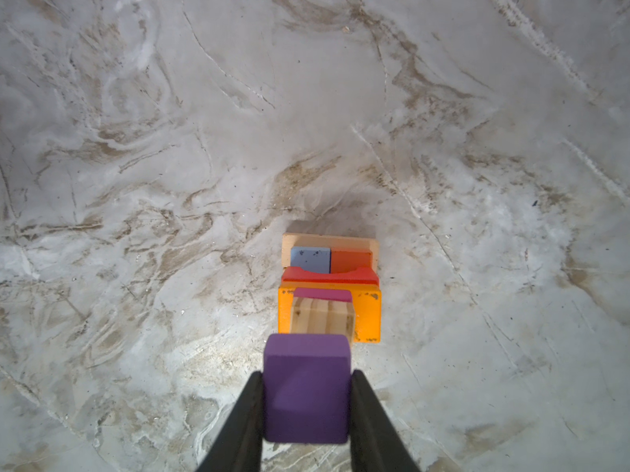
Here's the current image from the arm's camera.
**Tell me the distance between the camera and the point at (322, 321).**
around 12.0 cm

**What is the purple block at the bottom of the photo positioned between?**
The purple block is between the two dark fingers of the gripper.

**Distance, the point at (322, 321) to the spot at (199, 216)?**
around 15.3 cm

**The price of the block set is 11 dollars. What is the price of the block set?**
The price of the block set is 11 dollars.

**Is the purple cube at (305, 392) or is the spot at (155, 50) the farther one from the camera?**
the spot at (155, 50)

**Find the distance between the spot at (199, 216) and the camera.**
around 22.2 cm

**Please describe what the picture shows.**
The picture shows a gripper at the bottom edge and a small group of colourful blocks on a grey and brown marbled surface.

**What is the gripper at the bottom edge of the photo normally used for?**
Grasping and holding objects

